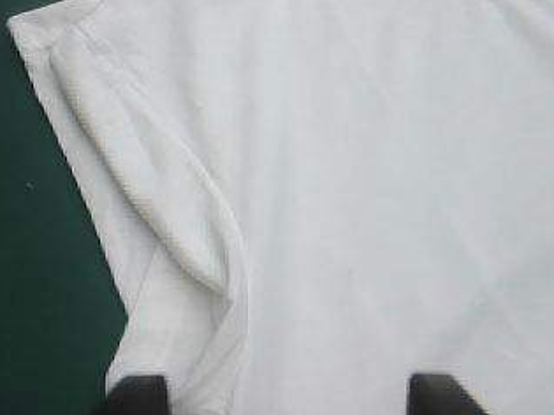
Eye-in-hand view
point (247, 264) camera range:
429 mm
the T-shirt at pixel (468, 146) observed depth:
457 mm
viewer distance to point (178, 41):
481 mm
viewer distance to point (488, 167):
453 mm
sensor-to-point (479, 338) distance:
420 mm
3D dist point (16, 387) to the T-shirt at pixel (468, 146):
256 mm
